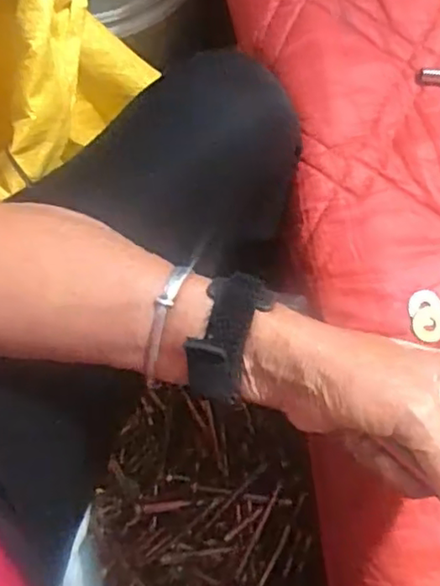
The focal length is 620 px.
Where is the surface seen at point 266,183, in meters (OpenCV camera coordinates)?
(0.032, -0.074, 0.406)

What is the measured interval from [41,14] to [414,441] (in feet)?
1.20

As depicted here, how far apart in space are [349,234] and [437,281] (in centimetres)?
6.4

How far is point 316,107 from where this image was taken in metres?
0.40

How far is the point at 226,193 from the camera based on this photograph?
1.356 feet

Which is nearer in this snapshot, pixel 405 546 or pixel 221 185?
pixel 405 546

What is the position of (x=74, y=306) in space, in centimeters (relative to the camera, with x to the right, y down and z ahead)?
(-7.2, 0.5, 32.7)

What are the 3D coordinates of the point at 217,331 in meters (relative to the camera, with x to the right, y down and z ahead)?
(0.000, 0.018, 0.315)

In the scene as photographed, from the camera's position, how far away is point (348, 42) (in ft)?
1.36

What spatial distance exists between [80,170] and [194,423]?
1.326 feet

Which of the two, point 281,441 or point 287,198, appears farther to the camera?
point 281,441

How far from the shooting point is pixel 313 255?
398 mm

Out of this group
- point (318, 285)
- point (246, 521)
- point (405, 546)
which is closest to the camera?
point (405, 546)

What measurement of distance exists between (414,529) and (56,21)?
1.435ft

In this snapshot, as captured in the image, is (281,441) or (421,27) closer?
(421,27)

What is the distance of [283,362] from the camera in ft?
1.00

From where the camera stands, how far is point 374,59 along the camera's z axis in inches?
16.39

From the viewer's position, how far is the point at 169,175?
0.41m

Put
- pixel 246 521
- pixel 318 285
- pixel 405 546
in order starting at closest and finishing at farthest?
pixel 405 546 → pixel 318 285 → pixel 246 521

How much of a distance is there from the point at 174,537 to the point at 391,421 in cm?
47.2

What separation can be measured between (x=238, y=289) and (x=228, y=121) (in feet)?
0.42

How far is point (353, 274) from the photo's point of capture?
39.1 cm

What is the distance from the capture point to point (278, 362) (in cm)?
30.7
